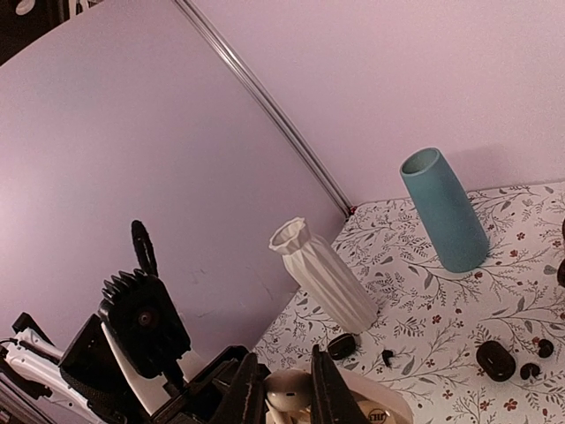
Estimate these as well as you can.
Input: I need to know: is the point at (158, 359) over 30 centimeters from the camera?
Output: no
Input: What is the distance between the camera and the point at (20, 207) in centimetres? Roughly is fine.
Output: approximately 48 centimeters
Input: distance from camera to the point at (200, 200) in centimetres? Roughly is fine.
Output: approximately 71 centimeters
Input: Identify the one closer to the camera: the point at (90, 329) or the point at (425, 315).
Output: the point at (90, 329)
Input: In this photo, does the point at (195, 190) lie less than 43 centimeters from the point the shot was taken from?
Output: no
